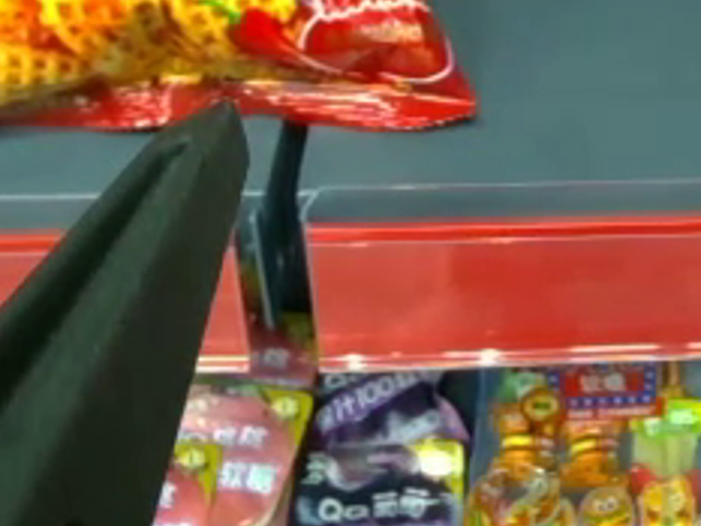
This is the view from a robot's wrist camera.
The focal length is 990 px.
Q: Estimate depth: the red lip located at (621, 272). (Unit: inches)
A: 9.8 in
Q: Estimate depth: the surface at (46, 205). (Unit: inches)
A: 11.2 in
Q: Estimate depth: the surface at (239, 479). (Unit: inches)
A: 25.7 in
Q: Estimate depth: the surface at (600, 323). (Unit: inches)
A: 10.1 in
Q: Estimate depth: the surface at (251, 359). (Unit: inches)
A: 10.9 in
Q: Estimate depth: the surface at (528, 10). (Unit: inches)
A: 12.0 in
